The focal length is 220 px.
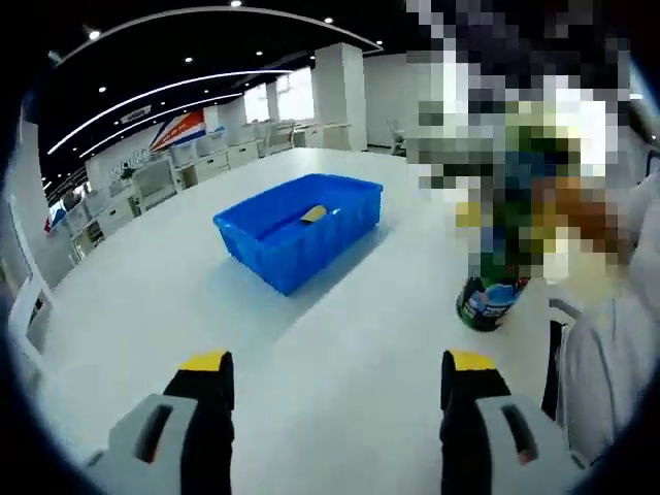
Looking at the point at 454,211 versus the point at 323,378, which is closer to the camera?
the point at 323,378

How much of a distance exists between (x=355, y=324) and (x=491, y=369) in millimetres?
162

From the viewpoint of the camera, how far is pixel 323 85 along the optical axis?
341.8 centimetres

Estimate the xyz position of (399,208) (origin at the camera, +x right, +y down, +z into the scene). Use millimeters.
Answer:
(130, -89, 434)

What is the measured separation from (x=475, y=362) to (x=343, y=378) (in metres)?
0.128

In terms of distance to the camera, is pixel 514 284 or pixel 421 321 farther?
pixel 421 321

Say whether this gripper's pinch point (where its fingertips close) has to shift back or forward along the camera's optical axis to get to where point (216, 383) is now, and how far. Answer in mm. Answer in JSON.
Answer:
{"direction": "back", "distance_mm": 57}

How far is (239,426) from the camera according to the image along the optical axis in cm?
13.0

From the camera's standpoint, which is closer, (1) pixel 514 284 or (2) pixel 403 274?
(1) pixel 514 284

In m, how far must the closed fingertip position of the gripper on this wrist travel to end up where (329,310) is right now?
0.115

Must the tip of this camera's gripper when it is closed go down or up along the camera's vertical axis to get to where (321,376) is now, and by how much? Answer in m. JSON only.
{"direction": "down", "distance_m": 0.063}

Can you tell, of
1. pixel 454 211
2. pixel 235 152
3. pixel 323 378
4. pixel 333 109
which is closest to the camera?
pixel 323 378

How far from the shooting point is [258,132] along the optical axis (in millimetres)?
2208

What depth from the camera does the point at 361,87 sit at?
3.419 meters

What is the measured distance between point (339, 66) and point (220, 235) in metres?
4.349

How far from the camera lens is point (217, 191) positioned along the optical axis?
25.77 inches

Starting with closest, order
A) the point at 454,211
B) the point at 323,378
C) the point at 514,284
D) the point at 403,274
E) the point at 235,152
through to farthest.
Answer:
the point at 514,284 < the point at 323,378 < the point at 403,274 < the point at 454,211 < the point at 235,152

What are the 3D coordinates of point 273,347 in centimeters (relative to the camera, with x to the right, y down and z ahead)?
(-6.5, 9.8, 20.2)

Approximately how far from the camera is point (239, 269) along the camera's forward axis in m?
0.306

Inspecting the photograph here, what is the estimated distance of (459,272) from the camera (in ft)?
0.881

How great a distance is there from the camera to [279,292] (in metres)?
0.264

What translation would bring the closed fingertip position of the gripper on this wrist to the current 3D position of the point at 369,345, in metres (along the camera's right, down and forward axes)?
(0.035, 0.042, 0.074)

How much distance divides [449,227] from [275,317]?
1.079 feet

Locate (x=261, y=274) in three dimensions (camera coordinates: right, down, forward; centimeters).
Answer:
(-10.0, 3.1, 27.6)

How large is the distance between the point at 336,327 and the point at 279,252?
98 millimetres

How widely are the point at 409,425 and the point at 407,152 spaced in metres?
2.573

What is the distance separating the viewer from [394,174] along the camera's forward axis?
62.4cm
